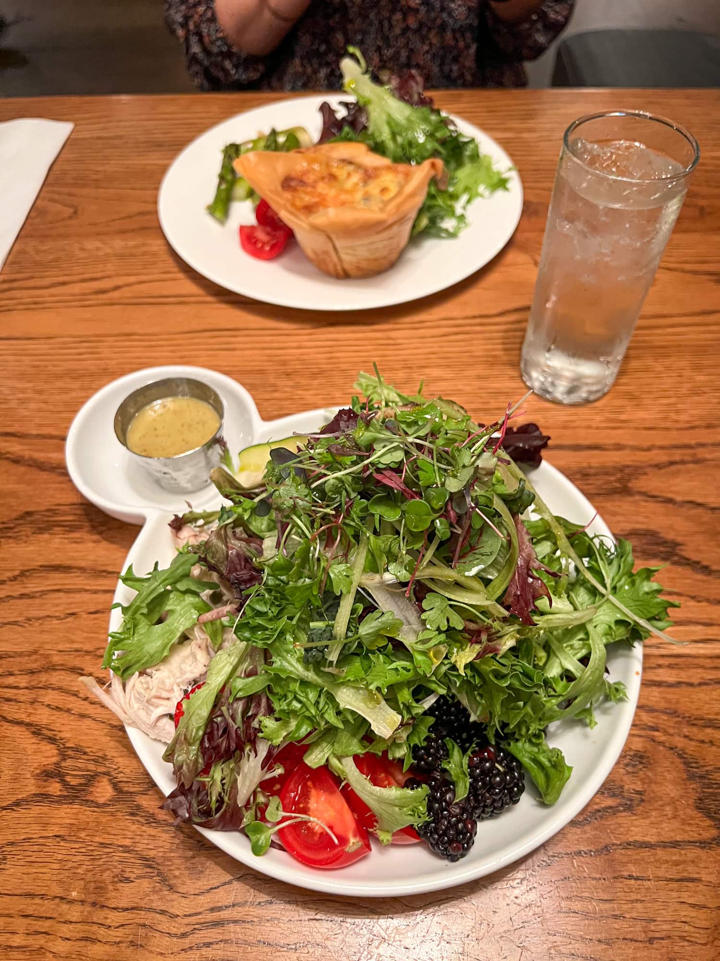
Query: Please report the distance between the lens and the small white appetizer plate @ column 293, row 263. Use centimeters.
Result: 62 cm
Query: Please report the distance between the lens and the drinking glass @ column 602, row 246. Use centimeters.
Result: 47 cm
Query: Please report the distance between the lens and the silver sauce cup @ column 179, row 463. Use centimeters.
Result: 48 cm
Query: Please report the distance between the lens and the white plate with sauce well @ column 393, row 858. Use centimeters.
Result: 37 cm
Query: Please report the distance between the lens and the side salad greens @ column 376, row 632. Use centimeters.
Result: 36 cm
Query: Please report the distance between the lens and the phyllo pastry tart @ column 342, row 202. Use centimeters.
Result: 59 cm
